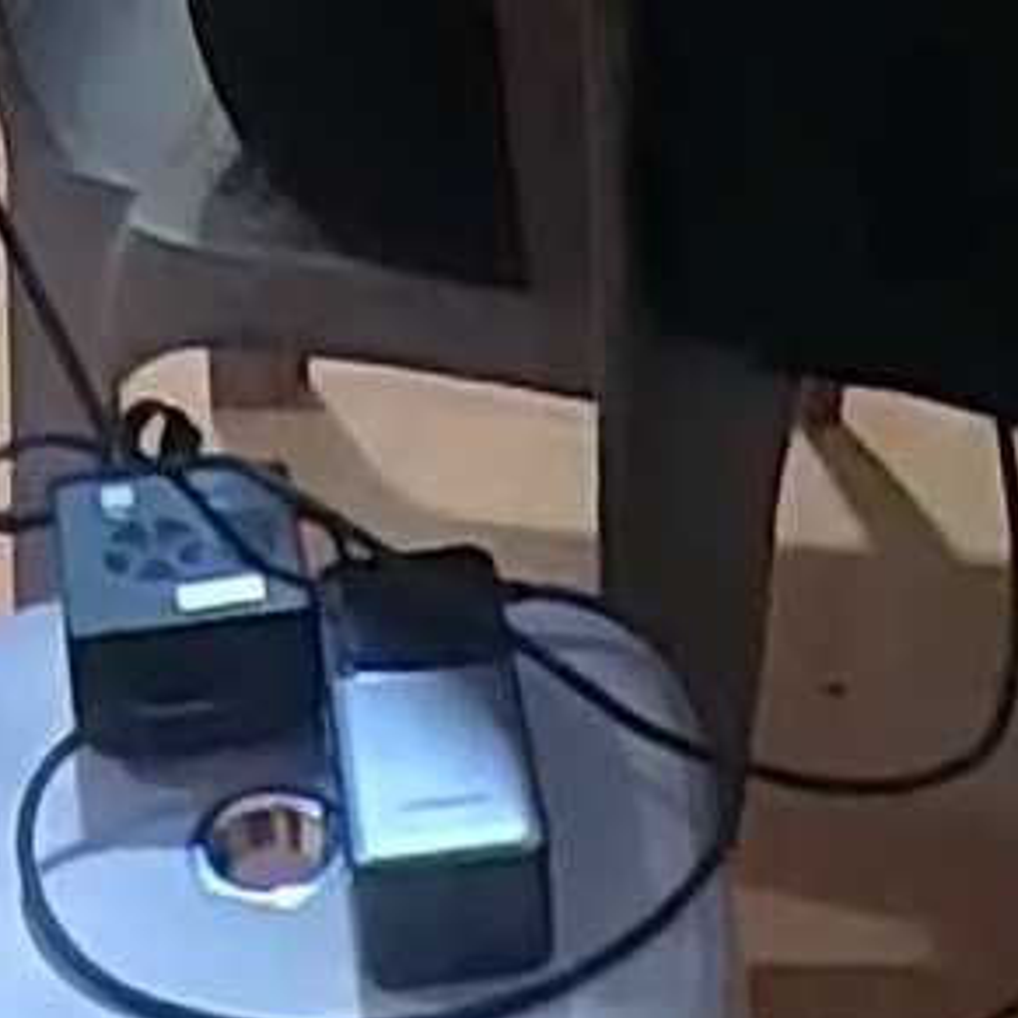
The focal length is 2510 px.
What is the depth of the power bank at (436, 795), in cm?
72.9
